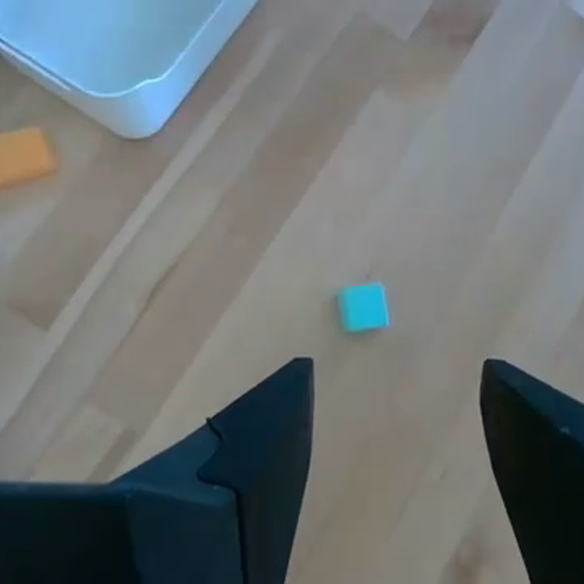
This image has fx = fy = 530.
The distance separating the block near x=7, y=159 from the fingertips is 371 millimeters.
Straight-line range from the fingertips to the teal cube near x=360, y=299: 267 millimeters.
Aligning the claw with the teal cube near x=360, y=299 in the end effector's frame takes 2 millimeters to the left and 74 millimeters down.
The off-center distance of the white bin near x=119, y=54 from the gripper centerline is 185 millimeters to the left.
